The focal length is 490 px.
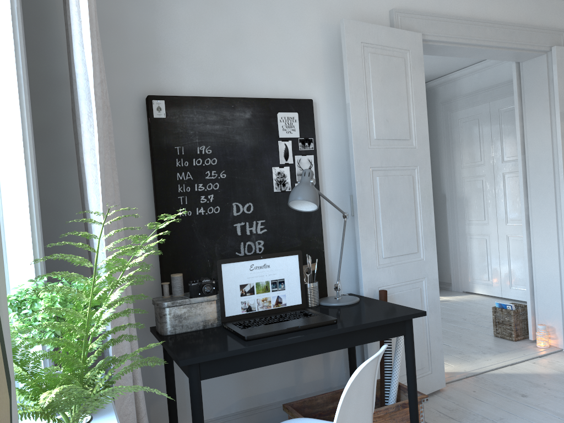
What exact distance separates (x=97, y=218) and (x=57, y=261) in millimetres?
778

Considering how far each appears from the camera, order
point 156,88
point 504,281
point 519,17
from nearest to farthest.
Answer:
point 156,88 < point 519,17 < point 504,281

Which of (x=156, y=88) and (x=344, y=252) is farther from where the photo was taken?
(x=344, y=252)

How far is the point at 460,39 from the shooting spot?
3359 mm

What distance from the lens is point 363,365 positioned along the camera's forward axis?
1.44 meters

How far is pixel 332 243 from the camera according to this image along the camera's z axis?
2.97m

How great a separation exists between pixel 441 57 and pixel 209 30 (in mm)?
3586

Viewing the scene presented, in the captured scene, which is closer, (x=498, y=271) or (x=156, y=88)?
(x=156, y=88)

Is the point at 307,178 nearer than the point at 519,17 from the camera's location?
Yes

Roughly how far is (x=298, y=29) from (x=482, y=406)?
98.9 inches

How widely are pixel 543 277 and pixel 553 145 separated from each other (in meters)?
1.06

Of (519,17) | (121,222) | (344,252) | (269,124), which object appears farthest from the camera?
(519,17)

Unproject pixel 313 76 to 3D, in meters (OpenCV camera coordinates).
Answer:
(0.19, -0.86, 2.92)

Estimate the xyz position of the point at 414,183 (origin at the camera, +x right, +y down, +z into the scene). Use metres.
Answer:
(0.84, -0.23, 3.11)

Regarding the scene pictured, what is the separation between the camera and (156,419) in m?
2.53

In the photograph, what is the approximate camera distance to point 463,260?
6.30 meters

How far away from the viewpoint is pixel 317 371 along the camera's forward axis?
2920 mm

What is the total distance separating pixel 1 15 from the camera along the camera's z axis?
146 centimetres

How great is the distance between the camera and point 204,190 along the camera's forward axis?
8.46ft

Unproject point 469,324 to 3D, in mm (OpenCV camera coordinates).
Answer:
(1849, 1022, 4815)

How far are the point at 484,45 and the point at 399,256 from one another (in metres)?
1.70

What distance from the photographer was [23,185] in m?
1.49

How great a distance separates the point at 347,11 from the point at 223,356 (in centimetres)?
224
